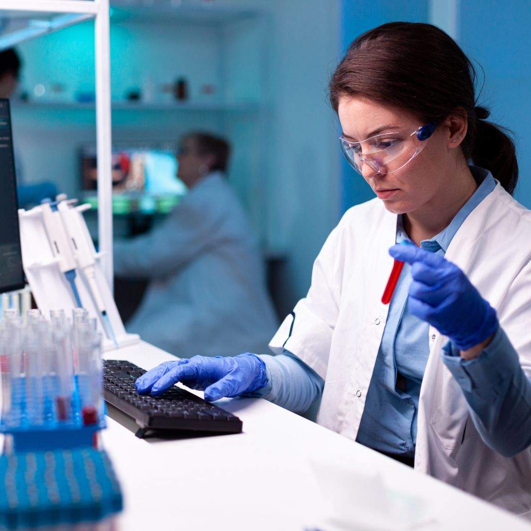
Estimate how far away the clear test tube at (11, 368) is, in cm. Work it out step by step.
Endpoints: (11, 310), (11, 425)
Actual span ≈ 14.1 cm
Apparent span = 425 - 310 = 115 px
Focal length ≈ 740 px
Distance from the camera = focal length * actual span / apparent span = 740 * 14.1 / 115 = 90.7 cm
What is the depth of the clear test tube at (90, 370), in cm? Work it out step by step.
Endpoints: (86, 315), (93, 425)
Actual span ≈ 13.8 cm
Apparent span = sqrt((93 - 86)^2 + (425 - 315)^2) = 110 px
Distance from the camera = focal length * actual span / apparent span = 740 * 13.8 / 110 = 92.8 cm
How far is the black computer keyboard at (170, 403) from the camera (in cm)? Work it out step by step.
Endpoints: (103, 362), (242, 432)
Actual span ≈ 23.0 cm
Apparent span = sqrt((242 - 103)^2 + (432 - 362)^2) = 156 px
Distance from the camera = focal length * actual span / apparent span = 740 * 23.0 / 156 = 109.1 cm
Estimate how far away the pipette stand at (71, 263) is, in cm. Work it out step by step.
Endpoints: (49, 201), (105, 350)
Actual span ≈ 34.1 cm
Apparent span = sqrt((105 - 49)^2 + (350 - 201)^2) = 159 px
Distance from the camera = focal length * actual span / apparent span = 740 * 34.1 / 159 = 158.7 cm
